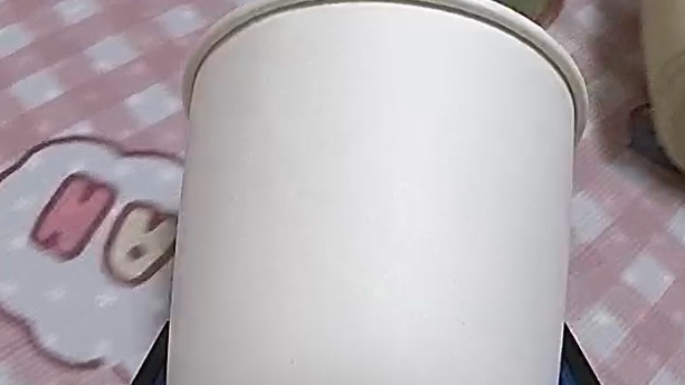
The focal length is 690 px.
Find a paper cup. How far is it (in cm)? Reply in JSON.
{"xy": [378, 169], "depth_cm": 8.9}
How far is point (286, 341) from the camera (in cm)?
8.3
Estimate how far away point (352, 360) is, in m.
0.08
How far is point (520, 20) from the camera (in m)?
0.10
